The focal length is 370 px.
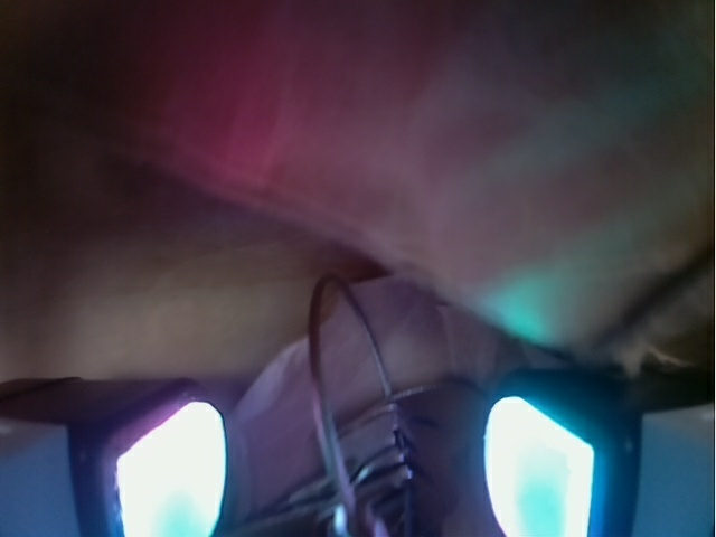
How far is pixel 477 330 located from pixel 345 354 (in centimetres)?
3.6

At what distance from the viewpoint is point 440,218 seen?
9.6 centimetres

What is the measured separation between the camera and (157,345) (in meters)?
0.077

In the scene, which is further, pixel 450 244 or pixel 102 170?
pixel 450 244

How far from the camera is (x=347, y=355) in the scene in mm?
88

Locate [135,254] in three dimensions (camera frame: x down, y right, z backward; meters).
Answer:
(-0.004, -0.044, -0.078)

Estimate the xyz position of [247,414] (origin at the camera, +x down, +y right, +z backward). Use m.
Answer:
(0.031, -0.021, -0.082)

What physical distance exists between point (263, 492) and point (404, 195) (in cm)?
7.8

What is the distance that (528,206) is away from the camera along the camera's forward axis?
98mm

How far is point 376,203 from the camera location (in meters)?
0.094

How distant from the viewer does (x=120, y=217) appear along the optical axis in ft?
0.252

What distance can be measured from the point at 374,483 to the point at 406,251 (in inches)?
2.23

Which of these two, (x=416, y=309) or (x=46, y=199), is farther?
(x=416, y=309)

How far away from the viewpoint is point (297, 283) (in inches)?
3.49

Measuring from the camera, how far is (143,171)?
78mm

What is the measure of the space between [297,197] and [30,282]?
2.37 inches

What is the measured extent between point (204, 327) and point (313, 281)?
0.089 feet

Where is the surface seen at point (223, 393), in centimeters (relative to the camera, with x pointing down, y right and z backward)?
(2.6, -2.6, -8.0)

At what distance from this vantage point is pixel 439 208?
9.6cm

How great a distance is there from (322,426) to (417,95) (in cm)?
8.4
